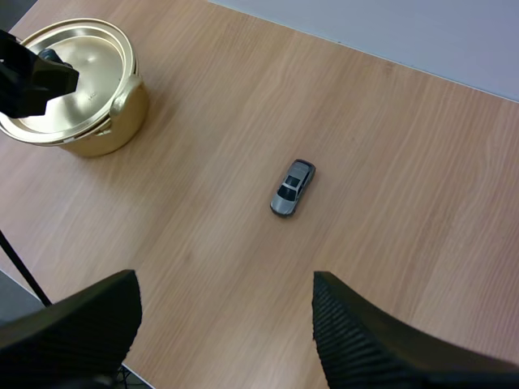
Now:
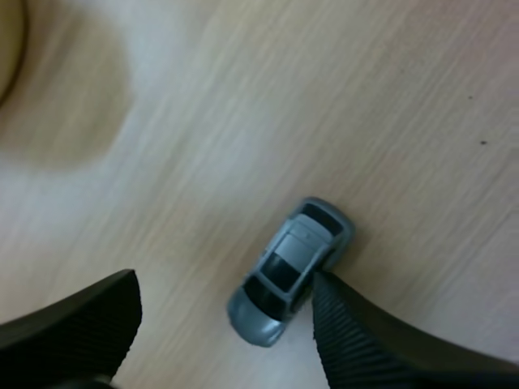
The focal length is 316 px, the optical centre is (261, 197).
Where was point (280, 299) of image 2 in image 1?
[294, 190]
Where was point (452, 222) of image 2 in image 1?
[346, 166]
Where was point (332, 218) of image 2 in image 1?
[307, 163]
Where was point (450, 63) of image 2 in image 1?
[337, 119]
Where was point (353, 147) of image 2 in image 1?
[310, 146]
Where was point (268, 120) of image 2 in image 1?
[277, 140]
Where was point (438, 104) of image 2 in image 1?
[335, 131]
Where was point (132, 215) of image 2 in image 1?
[217, 182]
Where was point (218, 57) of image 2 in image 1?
[254, 119]
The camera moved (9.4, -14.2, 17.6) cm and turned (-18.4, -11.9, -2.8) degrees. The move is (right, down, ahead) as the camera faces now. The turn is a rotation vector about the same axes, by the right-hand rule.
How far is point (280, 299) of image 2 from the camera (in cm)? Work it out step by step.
In image 1: (294, 190)
Lens distortion: small
With the camera's turn undone = (294, 190) rotated by (18.4, 11.9, 2.8) degrees = (371, 84)
Disparity in y = 84 − 299 = -215 px
Pixels from centre = 84 − 197 = -113 px
Depth = (focal length × move down − pixels from centre × move ahead) ÷ disparity = (316 × (-14.2) − (-113) × 17.6) ÷ (-215) = (-4487.2 − (-1988.8)) ÷ (-215) = -2498.4 ÷ (-215) = 11.6 cm
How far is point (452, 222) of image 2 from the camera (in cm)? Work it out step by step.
In image 1: (346, 166)
Lens distortion: small
With the camera's turn undone = (346, 166) rotated by (18.4, 11.9, 2.8) degrees = (439, 55)
Disparity in y = 55 − 222 = -167 px
Pixels from centre = 55 − 197 = -142 px
Depth = (focal length × move down − pixels from centre × move ahead) ÷ disparity = (316 × (-14.2) − (-142) × 17.6) ÷ (-167) = (-4487.2 − (-2499.2)) ÷ (-167) = -1988 ÷ (-167) = 11.9 cm
